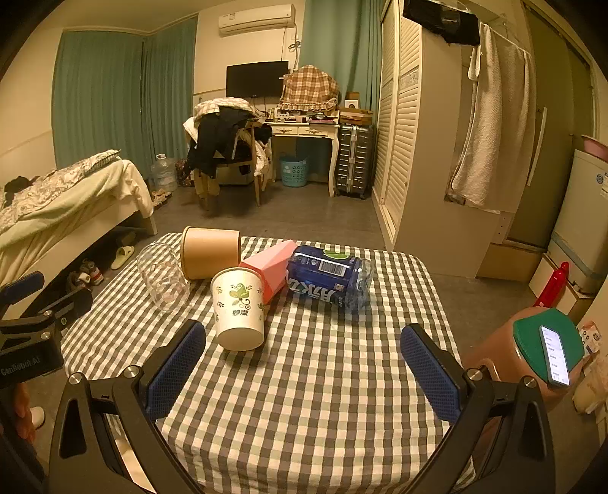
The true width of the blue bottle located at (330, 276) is seven centimetres.
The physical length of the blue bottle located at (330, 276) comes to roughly eleven centimetres.
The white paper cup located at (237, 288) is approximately six centimetres in width.
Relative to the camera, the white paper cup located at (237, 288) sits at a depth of twenty-five centimetres.
